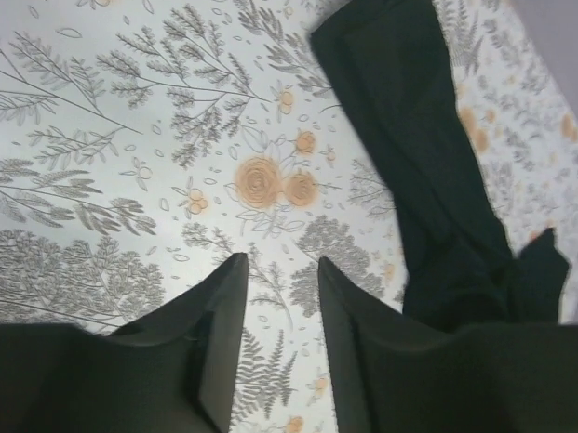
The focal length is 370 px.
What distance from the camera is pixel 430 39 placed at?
34.5 centimetres

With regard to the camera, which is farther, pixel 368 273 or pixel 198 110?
pixel 368 273

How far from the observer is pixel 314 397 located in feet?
1.097

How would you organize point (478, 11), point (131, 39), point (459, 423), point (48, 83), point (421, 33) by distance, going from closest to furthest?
1. point (459, 423)
2. point (48, 83)
3. point (131, 39)
4. point (421, 33)
5. point (478, 11)

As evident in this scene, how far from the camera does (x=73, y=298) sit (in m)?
0.217

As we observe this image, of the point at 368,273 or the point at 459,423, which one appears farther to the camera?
the point at 368,273

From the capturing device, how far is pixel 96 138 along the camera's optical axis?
21.6 centimetres

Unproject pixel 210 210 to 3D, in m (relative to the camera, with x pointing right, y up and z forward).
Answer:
(-0.056, 0.004, 0.262)

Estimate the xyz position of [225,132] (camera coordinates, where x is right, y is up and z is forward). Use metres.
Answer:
(-0.046, 0.061, 0.263)

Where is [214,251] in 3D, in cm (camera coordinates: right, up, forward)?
(-5.4, -2.5, 26.6)

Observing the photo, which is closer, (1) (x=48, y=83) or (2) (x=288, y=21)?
(1) (x=48, y=83)

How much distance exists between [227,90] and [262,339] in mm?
195

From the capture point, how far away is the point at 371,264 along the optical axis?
36.2 centimetres

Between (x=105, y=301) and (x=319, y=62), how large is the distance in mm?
242

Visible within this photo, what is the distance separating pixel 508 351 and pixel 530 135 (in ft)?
1.993

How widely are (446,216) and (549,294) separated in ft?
1.027

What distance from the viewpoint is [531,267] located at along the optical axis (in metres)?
0.550

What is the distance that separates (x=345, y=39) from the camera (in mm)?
290

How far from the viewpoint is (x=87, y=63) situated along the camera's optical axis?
0.211m

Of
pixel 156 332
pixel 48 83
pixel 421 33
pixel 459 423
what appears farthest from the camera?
pixel 421 33

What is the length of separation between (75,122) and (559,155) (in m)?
0.680

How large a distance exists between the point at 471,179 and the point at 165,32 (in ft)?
1.144

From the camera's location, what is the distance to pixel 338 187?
329mm
